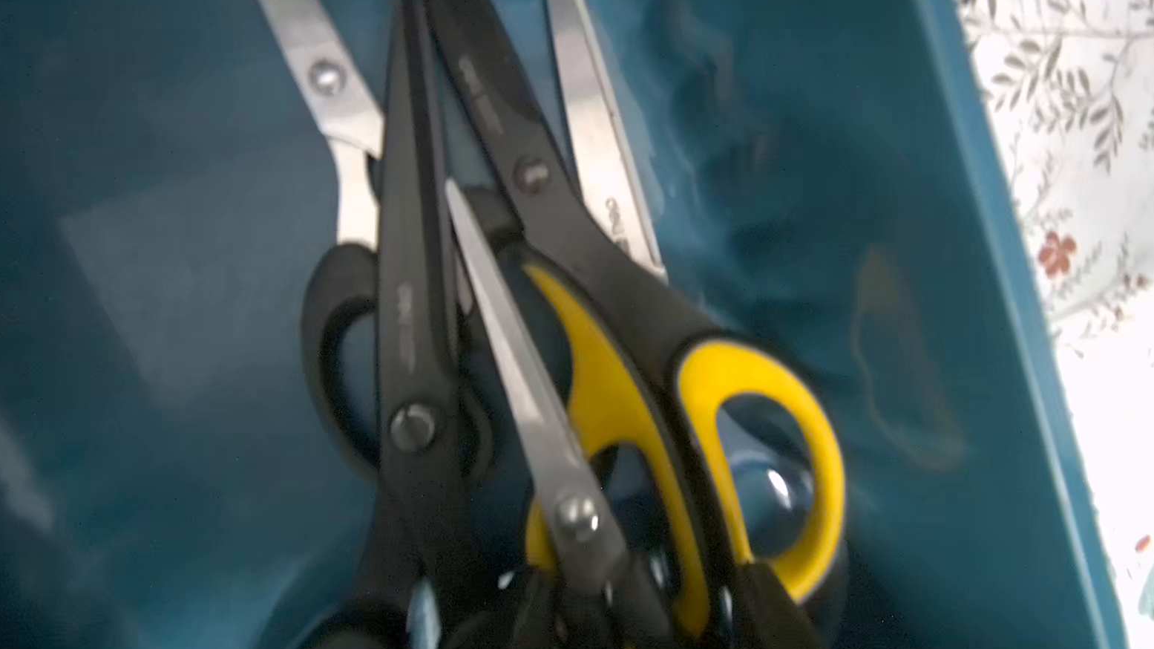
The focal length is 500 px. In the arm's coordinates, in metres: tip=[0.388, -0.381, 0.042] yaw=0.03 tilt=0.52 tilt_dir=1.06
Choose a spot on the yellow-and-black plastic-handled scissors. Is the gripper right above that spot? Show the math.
Yellow-and-black plastic-handled scissors: at (659, 365)
Where the gripper would land: (636, 590)
Gap right in the picture: about 0.003 m
Gap up in the picture: about 0.041 m
Picture right, in the arm's axes = (cos(yaw), sin(yaw)) = (cos(0.03), sin(0.03)) = (1.000, 0.030)
Picture up, in the arm's axes = (-sin(yaw), cos(yaw)) = (-0.030, 1.000)
Move = gap right * picture right + gap up * picture up = 0.003 * (1.000, 0.030) + 0.041 * (-0.030, 1.000) = (0.002, 0.041) m
Target = tip + move = (0.388, -0.381) + (0.002, 0.041) = (0.390, -0.340) m
Length of the move = sqrt(0.002^2 + 0.041^2) = 0.041 m
Lined up (within 0.02 m)? 0.041 >= 0.02, so no
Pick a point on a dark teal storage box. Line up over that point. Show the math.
Dark teal storage box: at (144, 504)
Where the gripper would land: (636, 590)
Gap right in the picture: about -0.087 m
Gap up in the picture: about 0.018 m
Picture right, in the arm's axes = (cos(yaw), sin(yaw)) = (cos(0.03), sin(0.03)) = (1.000, 0.030)
Picture up, in the arm's axes = (-sin(yaw), cos(yaw)) = (-0.030, 1.000)
Move = gap right * picture right + gap up * picture up = -0.087 * (1.000, 0.030) + 0.018 * (-0.030, 1.000) = (-0.088, 0.015) m
Target = tip + move = (0.388, -0.381) + (-0.088, 0.015) = (0.300, -0.366) m
Length of the move = sqrt((-0.088)^2 + 0.015^2) = 0.089 m
Lined up before the move (within 0.02 m)? 0.089 >= 0.02, so no
